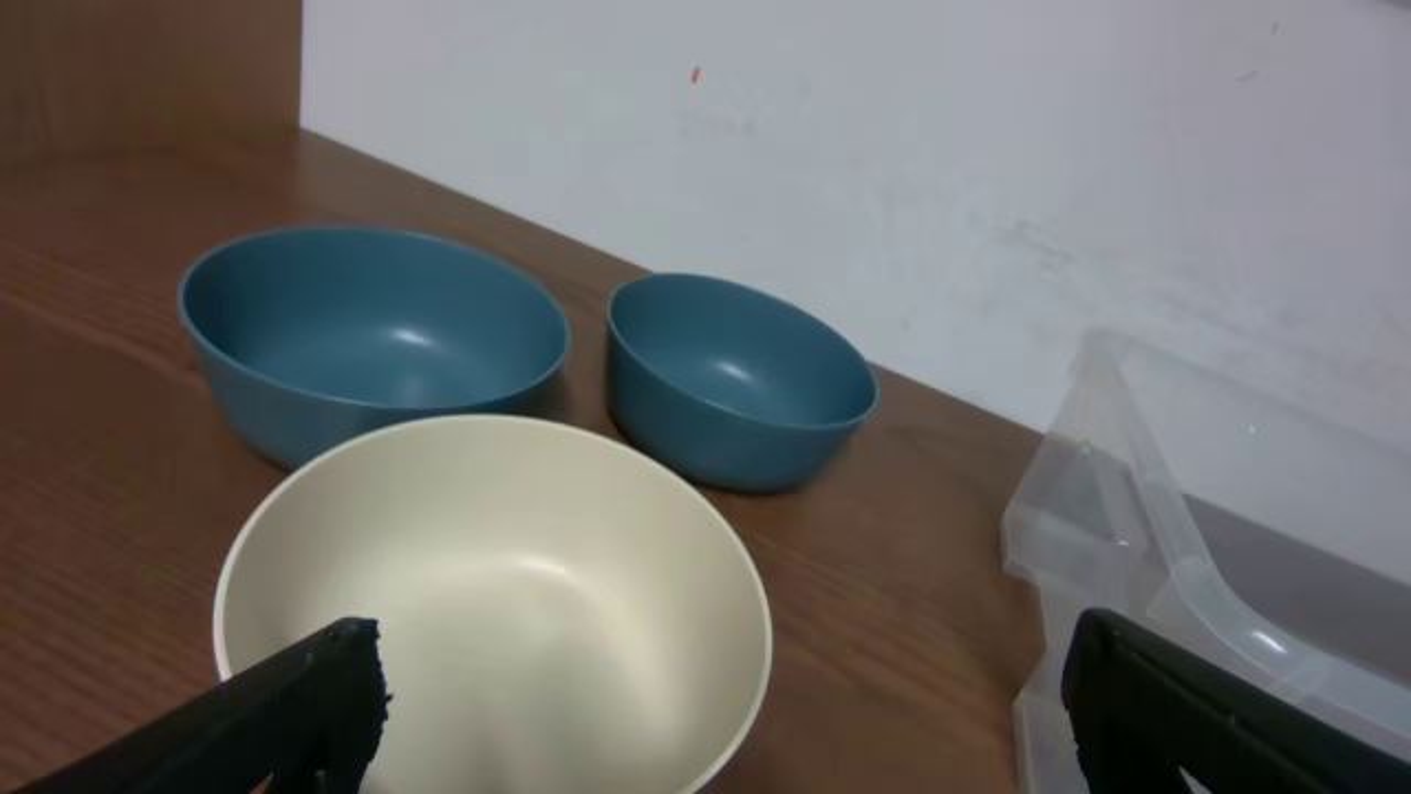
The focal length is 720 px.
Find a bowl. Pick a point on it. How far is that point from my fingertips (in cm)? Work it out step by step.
Where the fingertips would meet: pixel (703, 652), depth ≈ 9.5 cm
Bowl: pixel (364, 329), depth ≈ 40.1 cm
Forward = object depth - fingertip depth = 40.1 - 9.5 = 30.6 cm
Right of the fingertips ≈ -19.4 cm
Down from the fingertips ≈ -7.3 cm
Distance = sqrt(forward^2 + right^2 + down^2) = sqrt(30.6^2 + (-19.4)^2 + (-7.3)^2) = 37.0 cm
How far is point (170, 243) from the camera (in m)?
0.44
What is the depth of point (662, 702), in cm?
26.4
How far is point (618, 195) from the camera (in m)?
0.60
